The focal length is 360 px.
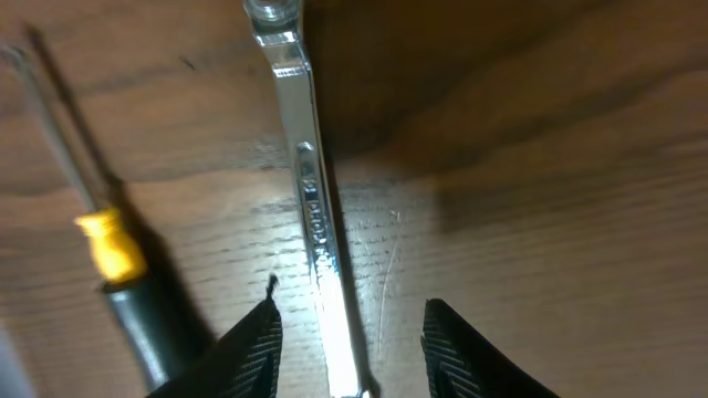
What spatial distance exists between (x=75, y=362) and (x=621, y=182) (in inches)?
8.43

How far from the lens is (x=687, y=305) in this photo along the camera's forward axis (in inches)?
4.64

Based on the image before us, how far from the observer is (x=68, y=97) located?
108 millimetres

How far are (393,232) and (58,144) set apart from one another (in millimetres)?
110

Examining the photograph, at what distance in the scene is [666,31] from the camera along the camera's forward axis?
9.0cm

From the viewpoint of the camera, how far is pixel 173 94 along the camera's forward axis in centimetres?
10.5

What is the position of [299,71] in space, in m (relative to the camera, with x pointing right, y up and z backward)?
(-0.014, 0.035, -0.099)

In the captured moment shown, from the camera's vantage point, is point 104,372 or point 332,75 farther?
point 104,372

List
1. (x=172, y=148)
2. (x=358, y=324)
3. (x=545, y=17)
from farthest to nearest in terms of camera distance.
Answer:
(x=358, y=324), (x=172, y=148), (x=545, y=17)

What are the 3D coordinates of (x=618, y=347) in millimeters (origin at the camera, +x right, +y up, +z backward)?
(95, -53, -126)

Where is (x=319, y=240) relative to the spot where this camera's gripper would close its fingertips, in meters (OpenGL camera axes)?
(-0.010, 0.021, -0.022)

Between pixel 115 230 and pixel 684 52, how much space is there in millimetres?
170

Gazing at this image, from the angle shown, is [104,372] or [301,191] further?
[104,372]

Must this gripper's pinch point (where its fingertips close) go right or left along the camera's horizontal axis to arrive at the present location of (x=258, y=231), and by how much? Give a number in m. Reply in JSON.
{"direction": "left", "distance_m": 0.031}

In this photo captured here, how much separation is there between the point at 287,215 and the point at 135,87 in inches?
2.31

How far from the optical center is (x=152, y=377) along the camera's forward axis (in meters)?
0.123

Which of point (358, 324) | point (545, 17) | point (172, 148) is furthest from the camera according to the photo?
point (358, 324)

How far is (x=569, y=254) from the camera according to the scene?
11.5cm

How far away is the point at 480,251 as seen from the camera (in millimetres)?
117

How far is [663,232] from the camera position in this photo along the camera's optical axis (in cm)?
10.9

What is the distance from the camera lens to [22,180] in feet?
0.392

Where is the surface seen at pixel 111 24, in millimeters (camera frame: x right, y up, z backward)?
(-67, 48, -99)

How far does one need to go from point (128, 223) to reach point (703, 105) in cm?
17.6

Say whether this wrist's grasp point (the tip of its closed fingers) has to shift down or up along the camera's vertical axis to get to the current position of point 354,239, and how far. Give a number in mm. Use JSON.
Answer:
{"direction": "up", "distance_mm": 21}

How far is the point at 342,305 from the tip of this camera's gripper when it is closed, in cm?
3.1

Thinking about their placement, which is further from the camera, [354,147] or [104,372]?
[104,372]
